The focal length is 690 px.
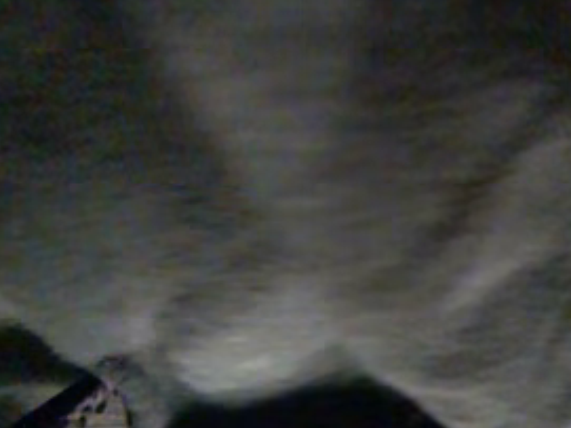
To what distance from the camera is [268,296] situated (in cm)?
8.8

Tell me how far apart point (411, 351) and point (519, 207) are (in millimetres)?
27

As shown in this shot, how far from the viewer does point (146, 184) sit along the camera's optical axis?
0.079 metres

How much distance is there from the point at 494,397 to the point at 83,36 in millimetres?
73

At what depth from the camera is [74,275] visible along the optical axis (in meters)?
0.089

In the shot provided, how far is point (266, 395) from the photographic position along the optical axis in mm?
102

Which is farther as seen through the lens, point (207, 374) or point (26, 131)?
point (207, 374)

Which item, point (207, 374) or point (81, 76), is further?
point (207, 374)

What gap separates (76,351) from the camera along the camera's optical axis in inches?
3.87

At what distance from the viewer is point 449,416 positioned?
0.333ft

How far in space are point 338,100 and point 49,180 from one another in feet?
0.110

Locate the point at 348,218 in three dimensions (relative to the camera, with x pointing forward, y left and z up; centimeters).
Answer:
(7.8, -0.7, 0.0)

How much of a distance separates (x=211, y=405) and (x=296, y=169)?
46mm

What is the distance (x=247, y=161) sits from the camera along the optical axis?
74 millimetres

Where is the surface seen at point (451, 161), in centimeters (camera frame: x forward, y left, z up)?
(7.2, -1.8, 0.6)

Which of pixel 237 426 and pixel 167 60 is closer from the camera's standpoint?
pixel 167 60

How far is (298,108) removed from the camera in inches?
2.72

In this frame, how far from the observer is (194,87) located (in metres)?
0.069

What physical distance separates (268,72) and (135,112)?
1.5cm

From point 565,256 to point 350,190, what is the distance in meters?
0.029

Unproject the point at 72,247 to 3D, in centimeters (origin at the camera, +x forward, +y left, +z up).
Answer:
(8.6, 2.5, -0.4)
